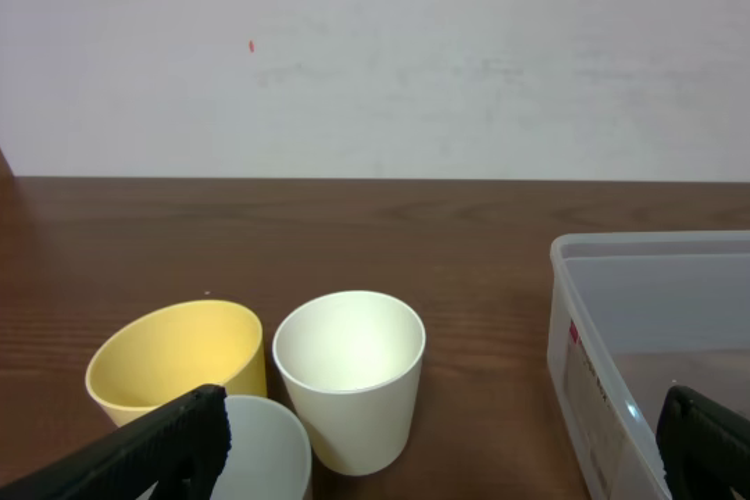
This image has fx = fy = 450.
1. Using clock directions with 12 straight ahead, is the yellow cup nearer 3 o'clock or 9 o'clock for someone in front of the camera facing it?
3 o'clock
2. Suppose you stand behind the camera facing the same way. Which shoulder, right or left, is the yellow cup farther from?
right
